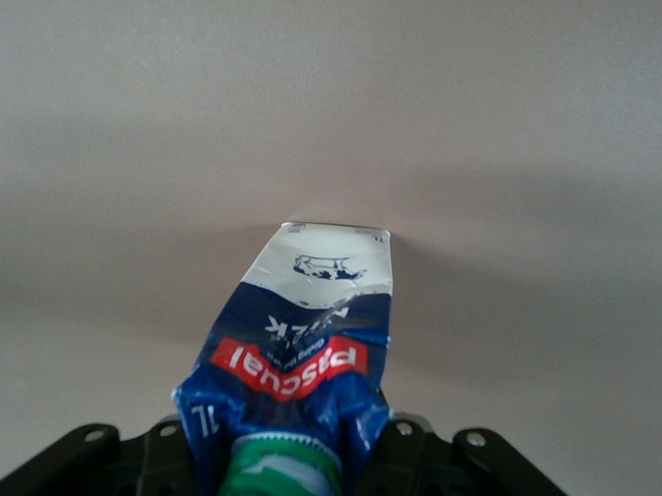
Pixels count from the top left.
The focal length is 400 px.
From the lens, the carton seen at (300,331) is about 15.1 centimetres away.
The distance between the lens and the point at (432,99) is 24.4 centimetres.
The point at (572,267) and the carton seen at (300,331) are 21.1 centimetres apart.
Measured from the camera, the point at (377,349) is 14.1 centimetres away.
